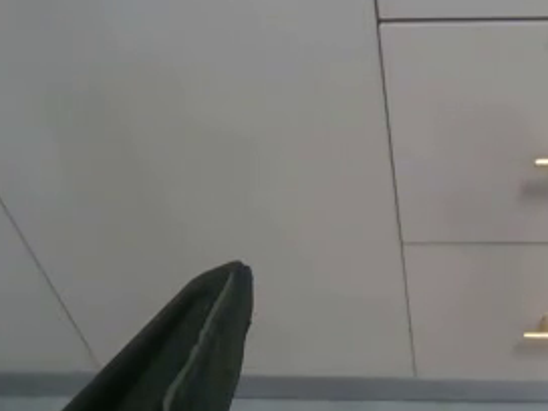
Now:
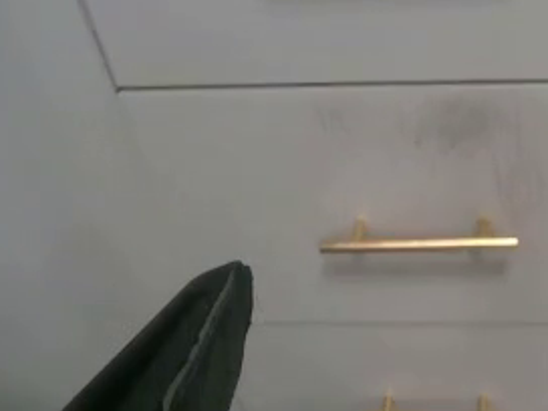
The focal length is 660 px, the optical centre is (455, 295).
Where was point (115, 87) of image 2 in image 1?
[378, 20]
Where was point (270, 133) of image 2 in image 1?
[505, 59]
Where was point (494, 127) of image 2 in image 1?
out of view
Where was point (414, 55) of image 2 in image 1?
out of view
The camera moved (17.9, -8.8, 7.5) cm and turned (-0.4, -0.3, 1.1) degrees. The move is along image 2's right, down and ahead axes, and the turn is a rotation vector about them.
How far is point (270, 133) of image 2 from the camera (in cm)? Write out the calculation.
Same point in image 1: (505, 59)
Lens distortion: small
Without the rotation = (505, 59) rotated by (0.4, 0.3, -1.1) degrees = (504, 53)
Parallax in x = 504 - 270 = 234 px
Pixels from centre = 504 - 455 = 49 px
Depth = (focal length * move right - pixels from centre * move ahead) / parallax = (660 * 17.9 - 49 * 7.5) / 234 = (11814 - 367.5) / 234 = 11446.5 / 234 = 48.9 cm
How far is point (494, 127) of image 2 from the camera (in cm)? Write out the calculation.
Same point in image 1: out of view, so can't triangulate
Depth by eye: about 48.1 cm
